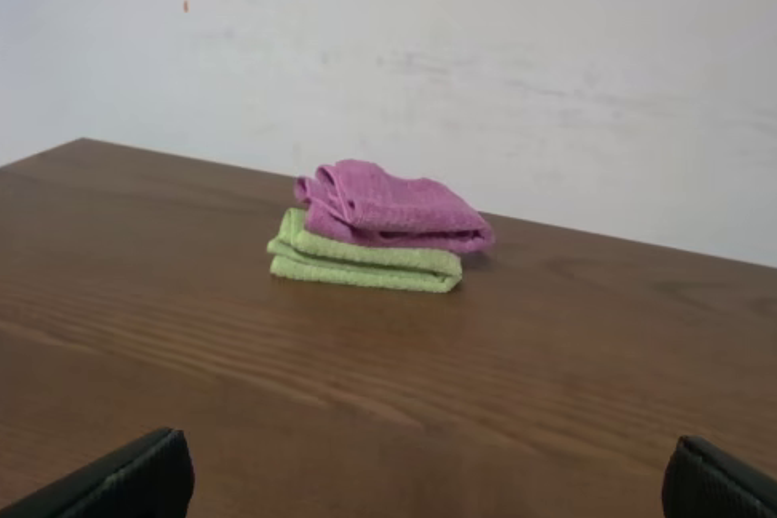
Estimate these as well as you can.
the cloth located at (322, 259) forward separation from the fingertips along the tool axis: 12.9 in
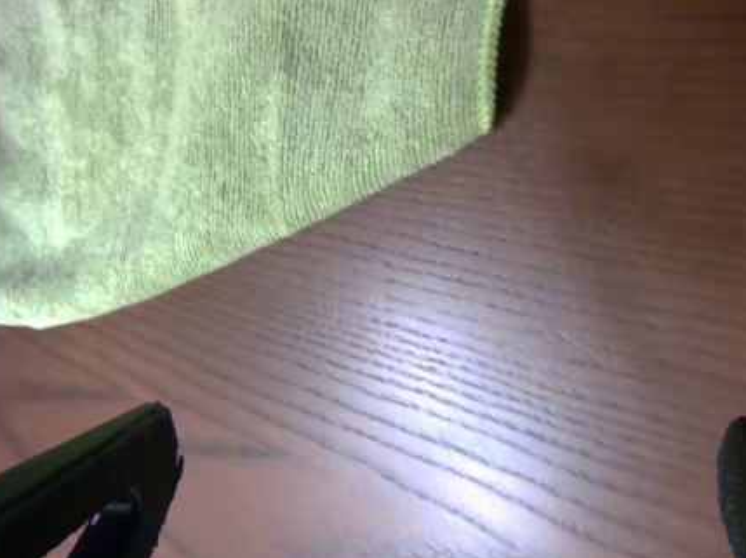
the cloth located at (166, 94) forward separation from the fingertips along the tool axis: 5.7 in
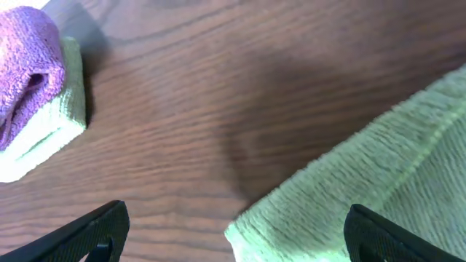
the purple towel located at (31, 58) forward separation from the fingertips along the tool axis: 4.4 in
